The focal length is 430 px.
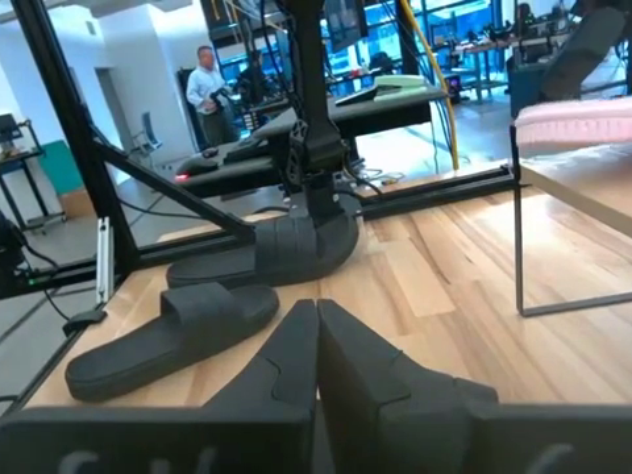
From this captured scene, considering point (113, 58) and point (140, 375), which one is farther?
point (113, 58)

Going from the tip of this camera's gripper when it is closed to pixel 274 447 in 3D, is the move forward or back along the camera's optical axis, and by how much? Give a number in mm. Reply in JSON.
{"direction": "back", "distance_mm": 75}

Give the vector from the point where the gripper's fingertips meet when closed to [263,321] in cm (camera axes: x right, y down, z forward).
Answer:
(-6.1, 7.8, 37.3)

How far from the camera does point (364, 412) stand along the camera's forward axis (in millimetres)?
68

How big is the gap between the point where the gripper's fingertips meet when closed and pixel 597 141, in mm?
252

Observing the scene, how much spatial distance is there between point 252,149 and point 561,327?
2.989 feet

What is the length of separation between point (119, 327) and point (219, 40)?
15.471 feet

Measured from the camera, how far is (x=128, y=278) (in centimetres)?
72.2

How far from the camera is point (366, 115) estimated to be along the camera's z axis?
989 mm

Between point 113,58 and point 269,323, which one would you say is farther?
point 113,58

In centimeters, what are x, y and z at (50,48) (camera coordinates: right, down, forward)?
(-40.2, -28.7, 61.1)

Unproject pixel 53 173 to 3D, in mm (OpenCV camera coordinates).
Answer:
(-2926, -711, 4502)

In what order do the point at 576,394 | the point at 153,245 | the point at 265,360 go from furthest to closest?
1. the point at 153,245
2. the point at 576,394
3. the point at 265,360

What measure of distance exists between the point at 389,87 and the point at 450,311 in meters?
0.768

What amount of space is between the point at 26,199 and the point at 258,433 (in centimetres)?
542.4

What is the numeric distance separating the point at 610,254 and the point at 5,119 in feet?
17.617

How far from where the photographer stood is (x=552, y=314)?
0.414 metres

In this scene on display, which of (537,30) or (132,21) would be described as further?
(132,21)

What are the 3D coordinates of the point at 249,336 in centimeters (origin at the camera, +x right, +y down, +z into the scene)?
(-7.5, 11.1, 47.3)

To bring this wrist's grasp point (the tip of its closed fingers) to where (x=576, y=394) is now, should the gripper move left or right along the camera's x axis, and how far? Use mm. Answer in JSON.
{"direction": "right", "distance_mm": 186}

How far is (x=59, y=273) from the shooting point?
772 mm

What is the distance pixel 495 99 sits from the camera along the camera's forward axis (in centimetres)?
464.5

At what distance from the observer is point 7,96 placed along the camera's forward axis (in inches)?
166.37

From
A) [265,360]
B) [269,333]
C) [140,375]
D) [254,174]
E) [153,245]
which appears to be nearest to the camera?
[265,360]

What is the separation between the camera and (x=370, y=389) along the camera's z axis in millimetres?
65

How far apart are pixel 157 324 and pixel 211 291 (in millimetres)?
74

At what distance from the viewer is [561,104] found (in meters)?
0.293
